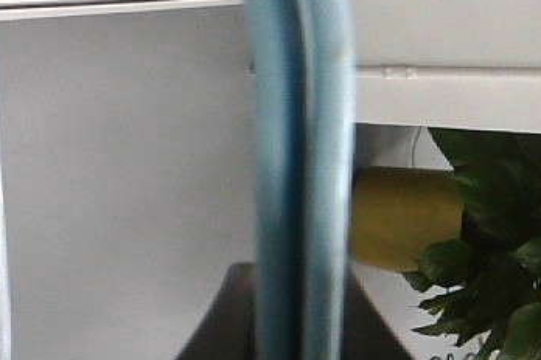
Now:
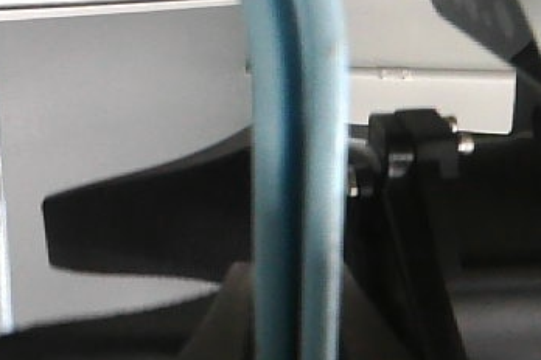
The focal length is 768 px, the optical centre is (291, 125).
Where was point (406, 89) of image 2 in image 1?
[411, 87]
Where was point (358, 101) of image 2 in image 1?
[362, 100]
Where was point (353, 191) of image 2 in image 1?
hidden
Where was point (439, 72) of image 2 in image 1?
[443, 70]
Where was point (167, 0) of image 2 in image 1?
out of view
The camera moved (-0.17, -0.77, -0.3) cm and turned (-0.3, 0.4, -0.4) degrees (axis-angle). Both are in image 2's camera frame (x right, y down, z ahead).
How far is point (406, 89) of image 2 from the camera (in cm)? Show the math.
Match in image 1: (411, 87)
Lens distortion: small
Without the rotation = (411, 87) rotated by (0.3, -0.4, 0.4) degrees = (406, 84)
Parallax in y = 84 - 89 = -5 px, too small to triangulate
Depth by eye ≈ 141.6 cm
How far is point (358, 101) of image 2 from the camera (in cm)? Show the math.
Match in image 1: (362, 100)
Lens distortion: small
Without the rotation = (362, 100) rotated by (0.3, -0.4, 0.4) degrees = (357, 96)
Parallax in y = 96 - 101 = -5 px, too small to triangulate
Depth by eye ≈ 147.9 cm
